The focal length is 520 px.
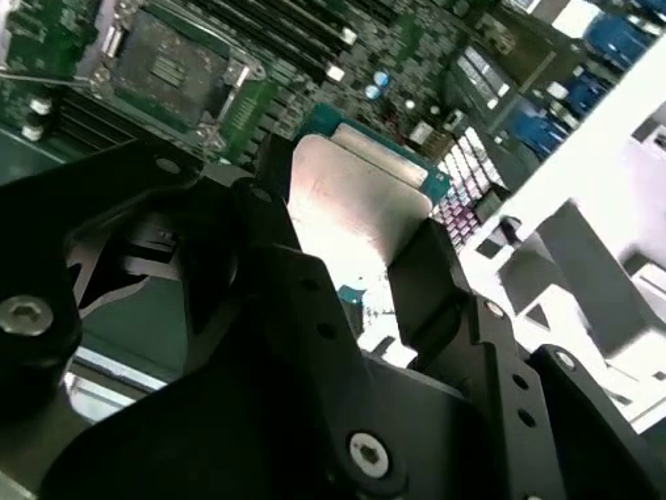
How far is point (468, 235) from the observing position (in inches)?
8.13

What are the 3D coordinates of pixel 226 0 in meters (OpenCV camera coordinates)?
(-0.061, -0.143, 0.290)

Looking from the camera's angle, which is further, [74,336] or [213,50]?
[213,50]

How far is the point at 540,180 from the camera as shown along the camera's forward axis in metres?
0.19

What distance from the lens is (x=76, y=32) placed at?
30.2 centimetres

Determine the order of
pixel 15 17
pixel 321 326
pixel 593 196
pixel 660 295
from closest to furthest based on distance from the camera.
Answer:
pixel 321 326
pixel 15 17
pixel 593 196
pixel 660 295

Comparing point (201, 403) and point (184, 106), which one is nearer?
point (201, 403)

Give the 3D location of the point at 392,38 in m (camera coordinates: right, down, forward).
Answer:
(0.035, -0.124, 0.302)

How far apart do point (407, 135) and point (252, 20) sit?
0.383 feet

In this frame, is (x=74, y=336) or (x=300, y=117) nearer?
(x=74, y=336)

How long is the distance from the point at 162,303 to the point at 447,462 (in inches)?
14.91

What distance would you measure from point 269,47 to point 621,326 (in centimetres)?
24.7

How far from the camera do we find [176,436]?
0.210 feet

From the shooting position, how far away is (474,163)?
26.3 centimetres

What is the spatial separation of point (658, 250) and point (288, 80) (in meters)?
0.30

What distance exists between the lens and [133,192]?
9.6cm

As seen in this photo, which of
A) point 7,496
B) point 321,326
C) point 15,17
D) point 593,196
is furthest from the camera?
point 593,196

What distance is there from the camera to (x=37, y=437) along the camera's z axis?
0.202 feet

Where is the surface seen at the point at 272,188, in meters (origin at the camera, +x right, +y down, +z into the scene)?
(-0.014, -0.015, 0.124)

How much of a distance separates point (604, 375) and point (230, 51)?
419 millimetres

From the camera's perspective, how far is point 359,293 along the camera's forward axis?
0.17m

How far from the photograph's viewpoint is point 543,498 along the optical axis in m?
0.07

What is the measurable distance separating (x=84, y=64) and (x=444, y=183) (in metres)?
0.26
